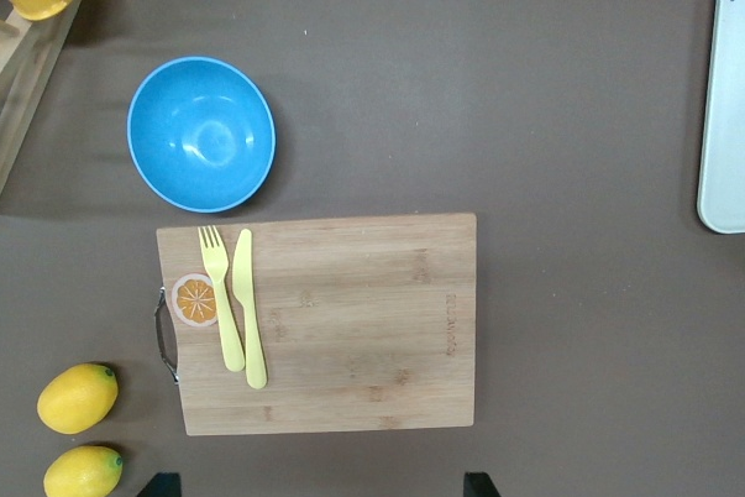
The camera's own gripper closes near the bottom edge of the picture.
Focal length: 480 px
the wooden cutting board at column 367, row 299 up/down offset (gripper frame) (millimeters; use signs: + is down)	-34
distance, fingertips to the yellow knife at column 244, row 252 (millimeters)	365
the orange at column 192, row 293 relative offset (hand frame) (millimeters; count right and down and forward as positive)	[-161, -41, 346]
